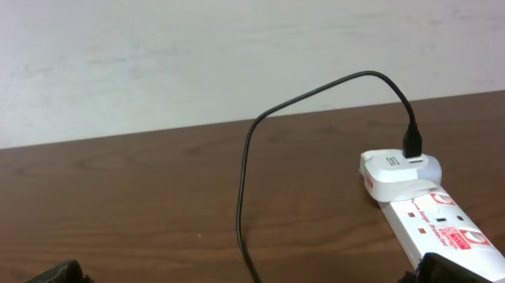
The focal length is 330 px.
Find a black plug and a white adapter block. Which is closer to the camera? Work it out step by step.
Black plug: pixel (413, 141), depth: about 33.1 cm
White adapter block: pixel (433, 226), depth: about 29.7 cm
Comparison: 29.7 < 33.1
Closer: white adapter block
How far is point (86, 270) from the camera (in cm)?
34.6
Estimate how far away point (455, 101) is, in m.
0.547
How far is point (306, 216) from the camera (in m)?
0.363
